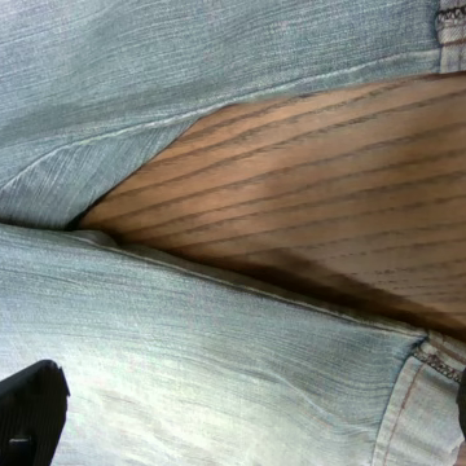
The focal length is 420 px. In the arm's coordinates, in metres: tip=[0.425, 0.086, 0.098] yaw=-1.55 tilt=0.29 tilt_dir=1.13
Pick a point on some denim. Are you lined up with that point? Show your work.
Denim: pixel (22, 96)
Spot straight below the gripper: (322, 242)
Gap right in the image: about -0.155 m
Gap up in the image: about 0.063 m
Image right, in the arm's axes = (cos(yaw), sin(yaw)) = (cos(-1.55), sin(-1.55)) = (0.021, -1.000)
Image up, in the arm's axes = (-sin(yaw), cos(yaw)) = (1.000, 0.021)
Move = gap right * image right + gap up * image up = -0.155 * (0.021, -1.000) + 0.063 * (1.000, 0.021) = (0.060, 0.156) m
Goal = tip + move = (0.425, 0.086) + (0.060, 0.156) = (0.485, 0.242) m
Distance to move = sqrt(0.060^2 + 0.156^2) = 0.167 m
Lined up (within 0.02 m)? 0.167 >= 0.02, so no
